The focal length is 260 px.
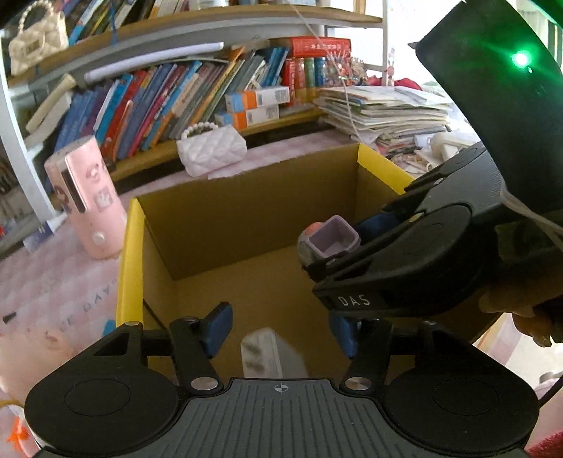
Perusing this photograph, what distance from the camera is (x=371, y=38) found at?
0.618m

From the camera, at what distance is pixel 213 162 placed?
46.1 centimetres

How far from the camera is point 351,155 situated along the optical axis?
263 mm

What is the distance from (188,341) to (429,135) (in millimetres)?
638

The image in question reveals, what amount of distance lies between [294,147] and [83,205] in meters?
0.430

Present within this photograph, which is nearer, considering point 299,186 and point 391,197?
point 391,197

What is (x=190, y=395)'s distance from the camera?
0.183ft

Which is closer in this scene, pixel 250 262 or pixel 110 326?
pixel 110 326

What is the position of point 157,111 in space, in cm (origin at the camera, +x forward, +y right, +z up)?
(47.5, -27.4, 28.8)

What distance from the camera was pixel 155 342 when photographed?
0.084 m

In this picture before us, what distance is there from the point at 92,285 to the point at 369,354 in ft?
1.159

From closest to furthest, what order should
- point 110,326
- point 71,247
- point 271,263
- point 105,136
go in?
point 110,326, point 271,263, point 71,247, point 105,136

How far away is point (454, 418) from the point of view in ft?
0.130

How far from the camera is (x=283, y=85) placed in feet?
1.847

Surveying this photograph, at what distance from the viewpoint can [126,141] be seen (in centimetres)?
47.2

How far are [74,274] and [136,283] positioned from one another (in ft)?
0.851

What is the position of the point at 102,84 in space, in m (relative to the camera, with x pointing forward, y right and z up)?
(0.377, -0.377, 0.333)

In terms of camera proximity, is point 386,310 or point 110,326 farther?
point 110,326

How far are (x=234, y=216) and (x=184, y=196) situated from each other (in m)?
0.056

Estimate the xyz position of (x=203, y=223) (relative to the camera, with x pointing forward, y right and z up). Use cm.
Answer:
(25.0, -7.8, 2.0)

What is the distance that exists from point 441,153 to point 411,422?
0.547m

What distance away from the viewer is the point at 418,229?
0.099m

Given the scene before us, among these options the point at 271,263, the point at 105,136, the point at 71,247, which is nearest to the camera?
the point at 271,263
